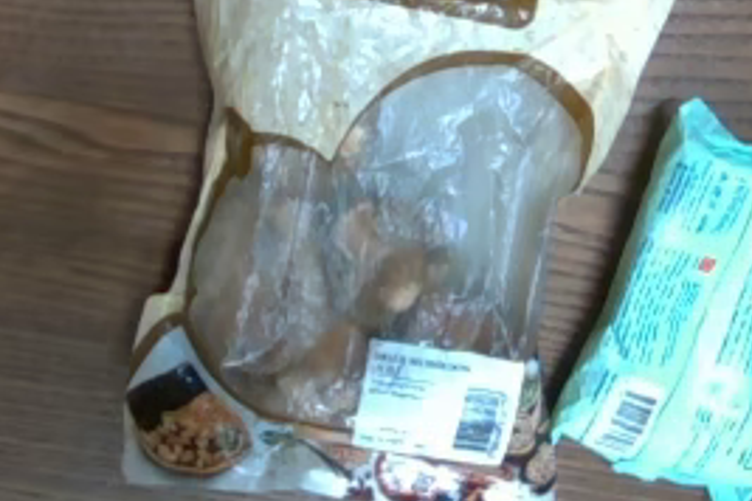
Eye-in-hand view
**How far does the camera sit from the white barcode label @ (440,395), in m?**
Roughly 0.284 m

**Any idea how wide the white barcode label @ (440,395) is, in m?**
Roughly 0.048 m

